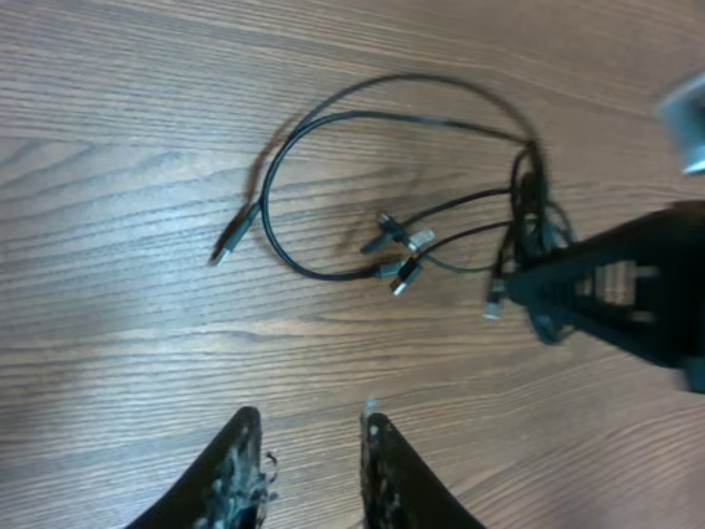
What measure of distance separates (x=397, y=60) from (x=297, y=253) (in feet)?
0.626

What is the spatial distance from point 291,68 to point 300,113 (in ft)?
0.113

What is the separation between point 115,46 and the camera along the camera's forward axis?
295 millimetres

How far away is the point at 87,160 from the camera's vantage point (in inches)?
11.26

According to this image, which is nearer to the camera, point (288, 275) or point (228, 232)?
point (228, 232)

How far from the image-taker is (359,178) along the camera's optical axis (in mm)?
390

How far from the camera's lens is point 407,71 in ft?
1.368

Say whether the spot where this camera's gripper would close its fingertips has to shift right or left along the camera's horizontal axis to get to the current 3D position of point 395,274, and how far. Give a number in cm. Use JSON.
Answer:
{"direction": "right", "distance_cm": 4.3}

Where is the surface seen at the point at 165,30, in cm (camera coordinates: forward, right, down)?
(31.1, -12.6, -15.8)

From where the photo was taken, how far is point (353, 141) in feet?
1.272

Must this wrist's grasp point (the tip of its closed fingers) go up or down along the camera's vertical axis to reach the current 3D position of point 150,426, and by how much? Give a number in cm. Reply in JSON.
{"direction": "down", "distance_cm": 7.3}

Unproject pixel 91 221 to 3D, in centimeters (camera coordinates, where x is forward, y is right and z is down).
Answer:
(28.7, -16.4, -2.7)

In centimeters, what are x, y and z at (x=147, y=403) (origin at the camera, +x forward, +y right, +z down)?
(30.4, -13.5, 9.1)

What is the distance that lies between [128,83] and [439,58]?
27.1 cm

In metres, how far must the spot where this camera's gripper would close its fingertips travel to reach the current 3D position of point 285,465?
0.288

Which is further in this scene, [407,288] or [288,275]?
[407,288]

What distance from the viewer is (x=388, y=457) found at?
72mm

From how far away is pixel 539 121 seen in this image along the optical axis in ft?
1.657

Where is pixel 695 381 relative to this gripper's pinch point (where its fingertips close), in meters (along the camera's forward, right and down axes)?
(0.110, 0.148, 0.014)

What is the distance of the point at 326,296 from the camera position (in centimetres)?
37.4

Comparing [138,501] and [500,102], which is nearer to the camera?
[138,501]

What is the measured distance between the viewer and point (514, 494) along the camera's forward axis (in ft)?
1.585

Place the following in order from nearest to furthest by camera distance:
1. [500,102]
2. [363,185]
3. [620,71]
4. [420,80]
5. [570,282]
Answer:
[570,282], [363,185], [420,80], [500,102], [620,71]

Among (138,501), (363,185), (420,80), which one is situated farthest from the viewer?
(420,80)

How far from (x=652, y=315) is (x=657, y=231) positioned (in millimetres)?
37

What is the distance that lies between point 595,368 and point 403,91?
37.5 cm

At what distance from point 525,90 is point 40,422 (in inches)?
19.79
